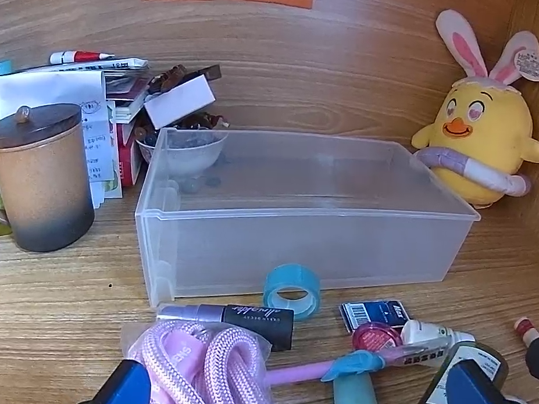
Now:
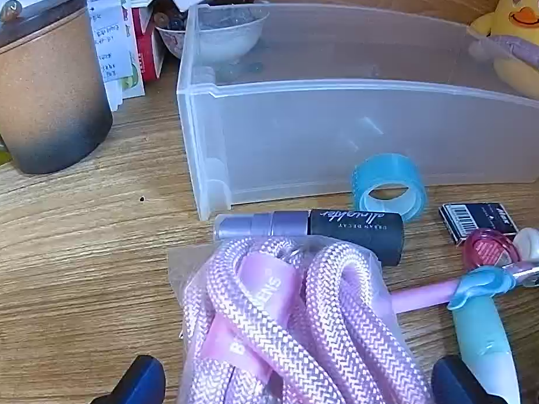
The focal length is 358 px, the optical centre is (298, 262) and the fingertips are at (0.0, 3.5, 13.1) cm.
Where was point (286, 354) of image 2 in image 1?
[185, 396]
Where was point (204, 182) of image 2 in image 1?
[154, 278]
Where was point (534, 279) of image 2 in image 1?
[403, 360]
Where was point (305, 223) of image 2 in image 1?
[220, 314]
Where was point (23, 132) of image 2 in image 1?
[24, 216]
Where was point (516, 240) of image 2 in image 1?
[402, 331]
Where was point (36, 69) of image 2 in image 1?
[39, 169]
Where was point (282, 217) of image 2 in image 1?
[205, 309]
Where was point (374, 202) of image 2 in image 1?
[281, 300]
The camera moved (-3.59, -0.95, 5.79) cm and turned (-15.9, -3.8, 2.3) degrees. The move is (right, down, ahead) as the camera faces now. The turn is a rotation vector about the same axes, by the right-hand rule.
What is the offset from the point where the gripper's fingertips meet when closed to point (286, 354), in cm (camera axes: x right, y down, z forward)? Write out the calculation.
Same point in image 1: (185, 396)
Lens distortion: too large to triangulate
Estimated depth ~ 10.3 cm
Right of the camera = (x - centre x) * depth / focal length = (286 - 298) * 10.3 / 358 = -0.3 cm
Down from the camera = (y - centre y) * depth / focal length = (354 - 262) * 10.3 / 358 = 2.6 cm
From the fingertips = (right, down, depth) - fingertips = (-0.3, 2.6, 10.3) - (0.0, 3.5, 13.1) = (-0.3, -0.9, -2.8) cm
Between the fingers? maybe
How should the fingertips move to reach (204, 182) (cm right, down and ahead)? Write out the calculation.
Same point in image 1: (154, 278)
Lens distortion: too large to triangulate
Estimated depth ~ 16.9 cm
Right of the camera ~ -4.6 cm
Down from the camera ~ -4.0 cm
From the fingertips = (right, down, depth) - fingertips = (-4.6, -4.0, 16.9) - (0.0, 3.5, 13.1) = (-4.6, -7.5, 3.8) cm
Between the fingers? no
